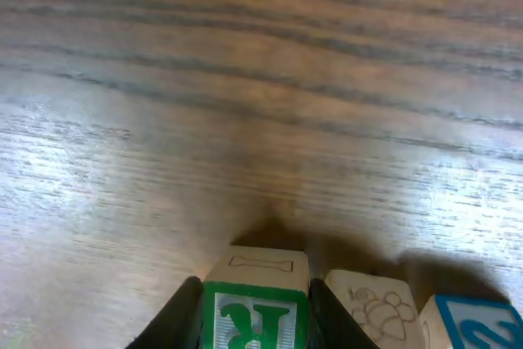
| gap fingertips the green block located at [256, 325] | 0.5 inches |
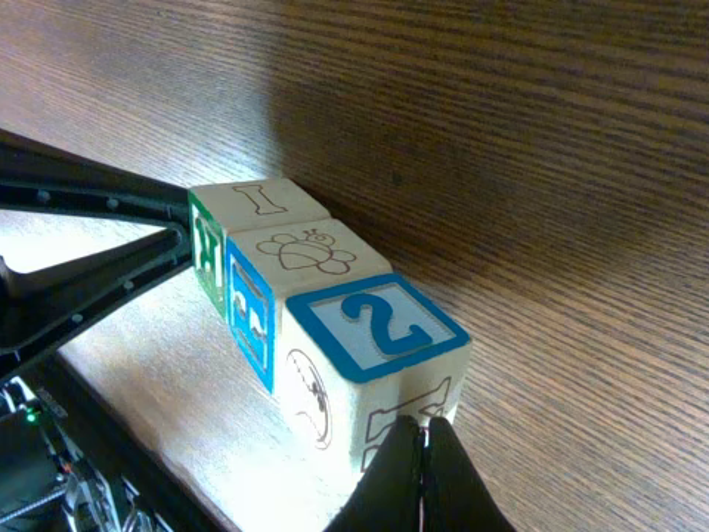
| gap fingertips the end block located at [378, 333] | 0.9 inches |
